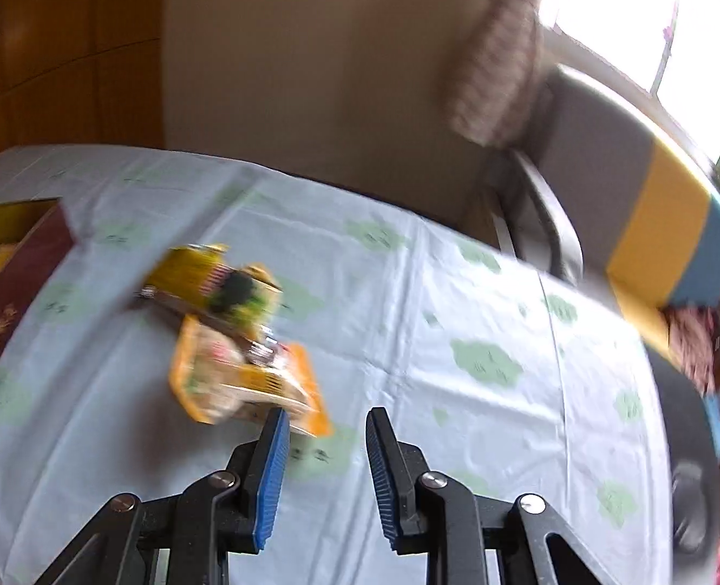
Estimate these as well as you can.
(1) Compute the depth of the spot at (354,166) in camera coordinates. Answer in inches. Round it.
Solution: about 50 inches
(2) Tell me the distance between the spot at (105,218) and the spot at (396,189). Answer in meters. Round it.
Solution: about 1.14 meters
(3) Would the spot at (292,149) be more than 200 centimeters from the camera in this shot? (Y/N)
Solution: N
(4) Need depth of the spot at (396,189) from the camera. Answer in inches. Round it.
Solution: about 51 inches
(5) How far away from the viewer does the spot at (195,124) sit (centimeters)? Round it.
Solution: about 124 centimeters
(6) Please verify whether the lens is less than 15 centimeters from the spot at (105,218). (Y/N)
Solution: N
